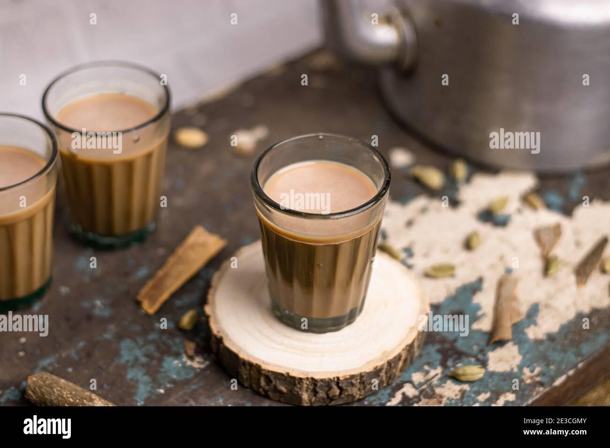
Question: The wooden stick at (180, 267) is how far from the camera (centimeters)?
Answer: Its depth is about 58 cm.

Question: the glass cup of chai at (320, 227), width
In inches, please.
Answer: 2 in, roughly.

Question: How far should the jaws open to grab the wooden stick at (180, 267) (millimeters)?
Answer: Close to 15 mm.

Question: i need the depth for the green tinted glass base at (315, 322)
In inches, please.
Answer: 21 in or so.

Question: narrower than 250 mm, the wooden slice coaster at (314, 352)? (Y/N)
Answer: Y

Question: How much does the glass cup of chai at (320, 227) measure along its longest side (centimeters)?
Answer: I'd say 9 cm.

